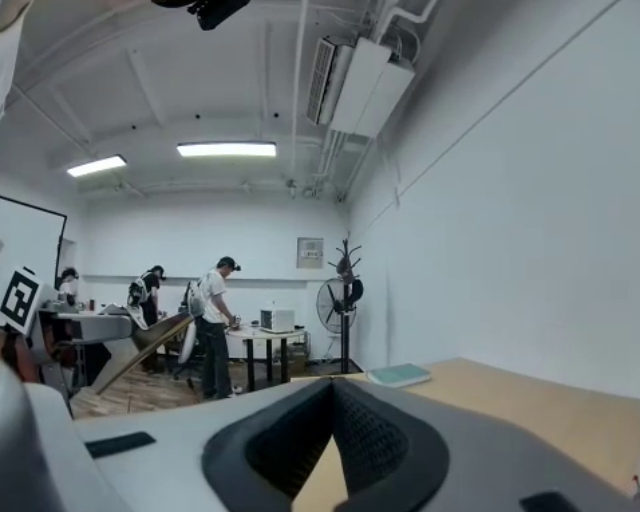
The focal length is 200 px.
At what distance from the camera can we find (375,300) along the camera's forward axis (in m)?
2.430

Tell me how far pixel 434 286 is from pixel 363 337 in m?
1.697

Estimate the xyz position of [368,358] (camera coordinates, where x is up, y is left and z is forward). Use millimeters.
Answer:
(-1381, -656, 2476)

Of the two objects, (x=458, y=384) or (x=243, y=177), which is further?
(x=243, y=177)

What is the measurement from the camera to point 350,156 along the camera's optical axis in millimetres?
2921

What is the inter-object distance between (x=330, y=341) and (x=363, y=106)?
11.233 ft

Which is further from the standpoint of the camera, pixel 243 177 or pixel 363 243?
pixel 243 177

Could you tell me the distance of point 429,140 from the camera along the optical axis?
1.454m

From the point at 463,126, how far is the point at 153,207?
4998 millimetres

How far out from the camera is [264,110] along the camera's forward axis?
2.279 metres

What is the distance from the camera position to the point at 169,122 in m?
2.331

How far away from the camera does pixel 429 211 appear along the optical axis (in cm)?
146.2

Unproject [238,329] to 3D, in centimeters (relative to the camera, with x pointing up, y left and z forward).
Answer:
(-87.1, 99.6, 228.5)

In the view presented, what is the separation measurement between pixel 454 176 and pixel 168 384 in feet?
12.554

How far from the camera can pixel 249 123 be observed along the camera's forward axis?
255.1 centimetres

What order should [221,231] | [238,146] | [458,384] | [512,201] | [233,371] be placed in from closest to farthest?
1. [458,384]
2. [512,201]
3. [238,146]
4. [233,371]
5. [221,231]

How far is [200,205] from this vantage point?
3631 mm

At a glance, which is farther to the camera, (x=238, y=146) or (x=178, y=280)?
(x=178, y=280)

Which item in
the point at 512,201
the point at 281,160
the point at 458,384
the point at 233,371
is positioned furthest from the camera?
the point at 281,160

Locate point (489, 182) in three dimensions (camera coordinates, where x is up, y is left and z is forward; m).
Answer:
(0.430, -0.926, 0.895)

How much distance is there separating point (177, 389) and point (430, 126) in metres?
3.916

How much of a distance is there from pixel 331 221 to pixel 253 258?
5.194ft

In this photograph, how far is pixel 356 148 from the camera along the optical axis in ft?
8.940
